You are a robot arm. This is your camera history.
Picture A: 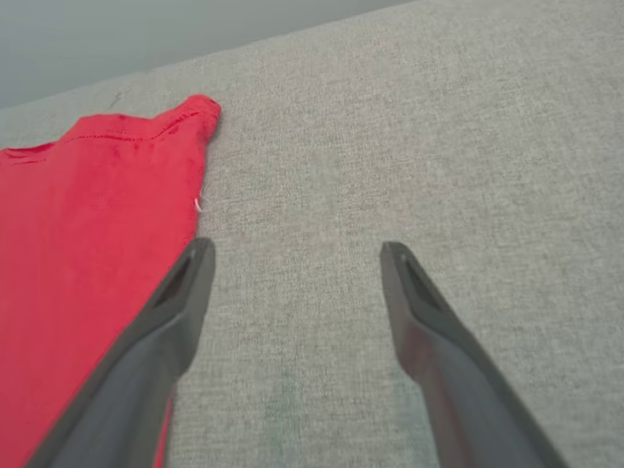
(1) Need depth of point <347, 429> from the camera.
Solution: 6.5 inches
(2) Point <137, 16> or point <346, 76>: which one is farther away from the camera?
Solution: point <137, 16>
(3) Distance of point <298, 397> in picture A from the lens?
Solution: 6.8 inches
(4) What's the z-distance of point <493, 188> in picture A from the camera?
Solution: 8.0 inches
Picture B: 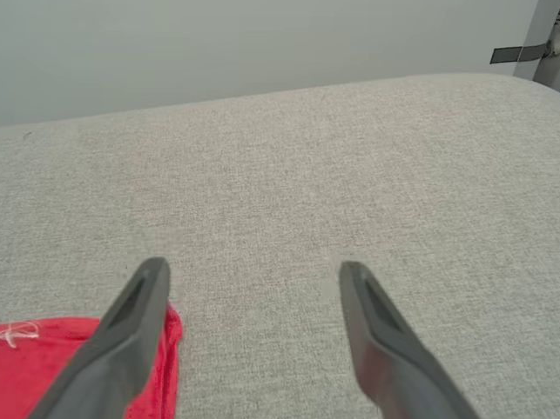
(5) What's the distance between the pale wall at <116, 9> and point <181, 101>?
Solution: 5.4 inches
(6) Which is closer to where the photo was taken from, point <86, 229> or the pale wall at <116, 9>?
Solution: point <86, 229>
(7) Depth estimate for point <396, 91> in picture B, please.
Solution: 15.1 inches
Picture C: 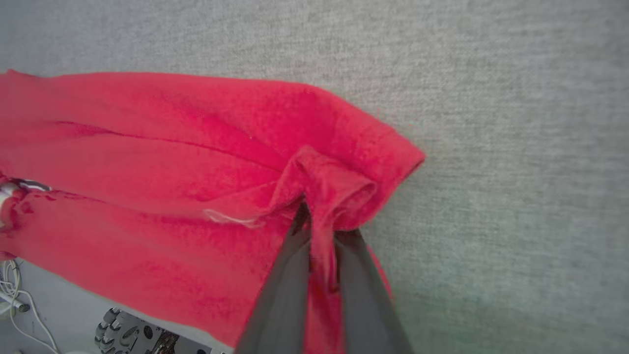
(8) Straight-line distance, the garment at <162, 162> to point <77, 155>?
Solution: 2.7 inches
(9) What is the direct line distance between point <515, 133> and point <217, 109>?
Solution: 4.4 inches
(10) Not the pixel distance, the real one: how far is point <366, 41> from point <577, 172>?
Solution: 3.1 inches
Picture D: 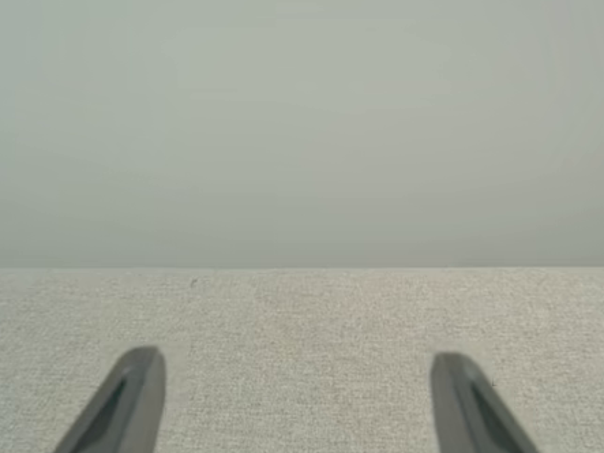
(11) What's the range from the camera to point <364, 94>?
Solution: 25.7 inches
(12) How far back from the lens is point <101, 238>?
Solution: 30.3 inches
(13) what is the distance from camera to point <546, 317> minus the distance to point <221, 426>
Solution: 3.9 inches
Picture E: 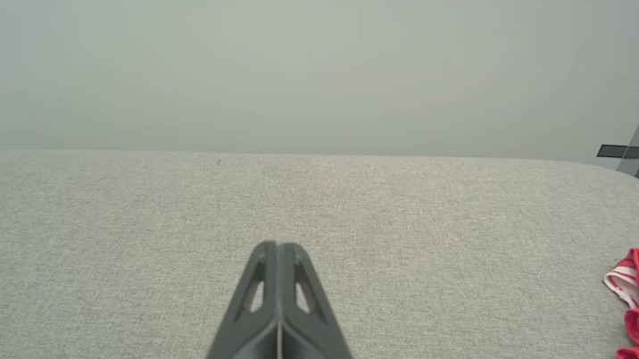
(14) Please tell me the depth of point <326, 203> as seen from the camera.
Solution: 15.8 inches
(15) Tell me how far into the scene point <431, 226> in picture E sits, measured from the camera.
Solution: 14.8 inches
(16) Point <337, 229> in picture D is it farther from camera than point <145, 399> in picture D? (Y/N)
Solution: Y
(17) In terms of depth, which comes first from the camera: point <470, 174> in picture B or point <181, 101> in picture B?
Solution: point <470, 174> in picture B
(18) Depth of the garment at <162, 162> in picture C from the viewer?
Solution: 4.9 inches
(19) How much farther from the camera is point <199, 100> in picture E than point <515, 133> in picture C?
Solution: 24.0 inches
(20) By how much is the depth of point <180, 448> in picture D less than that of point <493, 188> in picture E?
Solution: 4.4 inches
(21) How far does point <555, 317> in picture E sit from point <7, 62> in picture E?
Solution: 32.2 inches
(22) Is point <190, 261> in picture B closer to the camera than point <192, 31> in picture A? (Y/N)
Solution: Y
